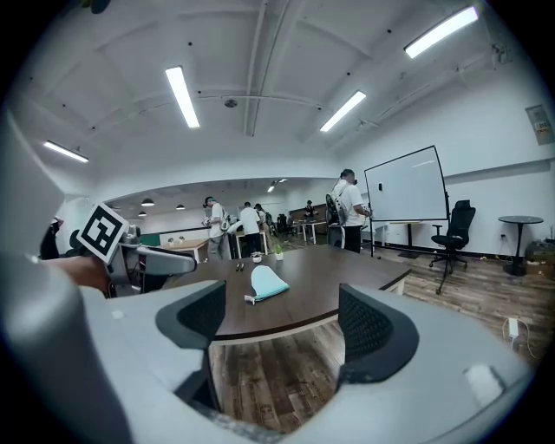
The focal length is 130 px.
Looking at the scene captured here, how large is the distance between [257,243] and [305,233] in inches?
99.79

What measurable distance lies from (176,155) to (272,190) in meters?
3.916

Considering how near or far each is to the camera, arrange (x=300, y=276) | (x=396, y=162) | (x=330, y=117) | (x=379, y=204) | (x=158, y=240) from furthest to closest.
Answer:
(x=158, y=240), (x=330, y=117), (x=379, y=204), (x=396, y=162), (x=300, y=276)

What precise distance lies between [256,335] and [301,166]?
3.804 m

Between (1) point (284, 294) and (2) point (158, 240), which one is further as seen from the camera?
(2) point (158, 240)

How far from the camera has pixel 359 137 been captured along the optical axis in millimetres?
2884

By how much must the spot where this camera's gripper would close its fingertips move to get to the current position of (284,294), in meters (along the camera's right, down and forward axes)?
(0.025, 0.244, 0.378)

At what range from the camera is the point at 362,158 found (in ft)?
9.742

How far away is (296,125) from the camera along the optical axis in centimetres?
296.7

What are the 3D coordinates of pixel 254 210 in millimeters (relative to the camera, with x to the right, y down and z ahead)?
(-622, -252, 3199)

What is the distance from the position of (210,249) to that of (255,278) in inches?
91.74

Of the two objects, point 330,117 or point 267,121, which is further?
point 267,121

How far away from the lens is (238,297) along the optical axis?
480mm

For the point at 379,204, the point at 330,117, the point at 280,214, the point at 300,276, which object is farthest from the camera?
the point at 280,214

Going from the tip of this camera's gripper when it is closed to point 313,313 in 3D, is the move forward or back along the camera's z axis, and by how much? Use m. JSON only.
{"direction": "forward", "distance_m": 0.246}

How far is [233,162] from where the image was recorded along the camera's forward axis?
305.6 cm

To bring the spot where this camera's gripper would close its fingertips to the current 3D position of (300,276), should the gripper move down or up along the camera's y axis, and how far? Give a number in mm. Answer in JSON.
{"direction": "down", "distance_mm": 231}

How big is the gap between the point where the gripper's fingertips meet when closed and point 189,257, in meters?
0.161

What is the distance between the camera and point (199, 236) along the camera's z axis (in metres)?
2.760

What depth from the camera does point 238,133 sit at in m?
3.039

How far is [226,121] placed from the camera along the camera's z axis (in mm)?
2606

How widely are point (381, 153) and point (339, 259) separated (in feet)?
10.420

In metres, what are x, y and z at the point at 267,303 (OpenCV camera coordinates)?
(-0.044, 0.307, 0.433)

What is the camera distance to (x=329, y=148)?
3.722 m

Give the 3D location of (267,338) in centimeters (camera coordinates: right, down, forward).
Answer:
(-3.6, 35.3, 31.1)

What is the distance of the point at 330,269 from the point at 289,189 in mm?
5447
